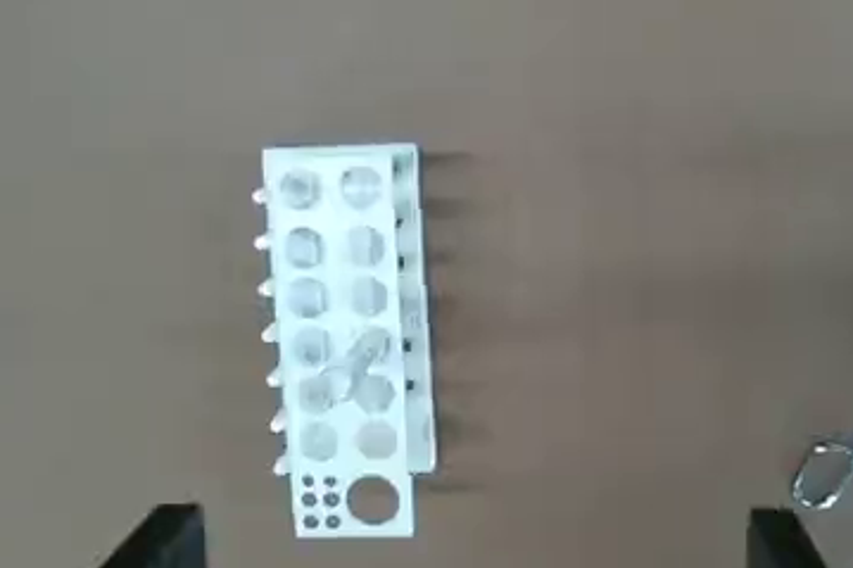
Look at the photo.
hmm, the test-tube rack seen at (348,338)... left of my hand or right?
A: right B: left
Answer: B
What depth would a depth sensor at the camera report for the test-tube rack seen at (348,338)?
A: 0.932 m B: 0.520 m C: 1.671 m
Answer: B
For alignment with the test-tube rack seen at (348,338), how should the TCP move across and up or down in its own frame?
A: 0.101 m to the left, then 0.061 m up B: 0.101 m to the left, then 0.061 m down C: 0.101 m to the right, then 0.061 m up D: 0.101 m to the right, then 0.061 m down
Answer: B
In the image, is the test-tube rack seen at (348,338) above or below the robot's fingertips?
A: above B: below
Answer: A
